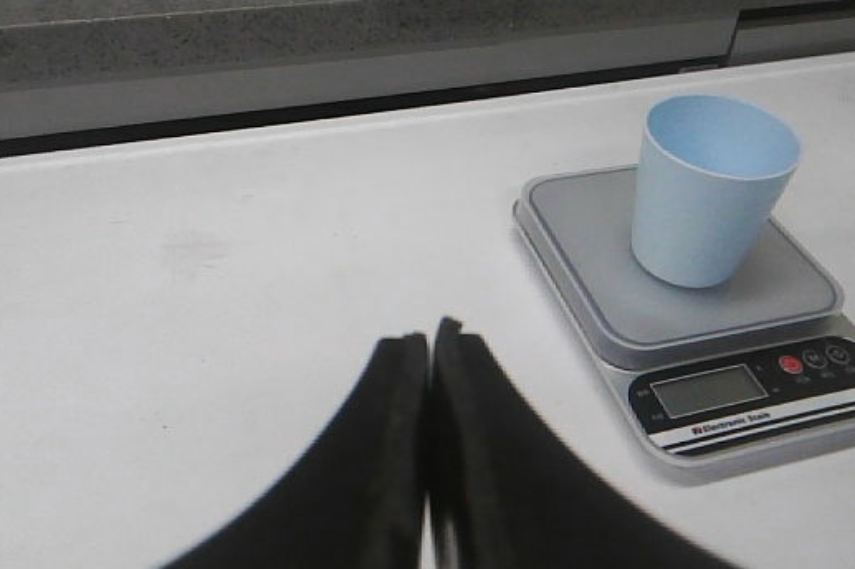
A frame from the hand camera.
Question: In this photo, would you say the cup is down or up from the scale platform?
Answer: up

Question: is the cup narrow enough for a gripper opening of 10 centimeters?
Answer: yes

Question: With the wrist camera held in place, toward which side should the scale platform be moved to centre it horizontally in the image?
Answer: left

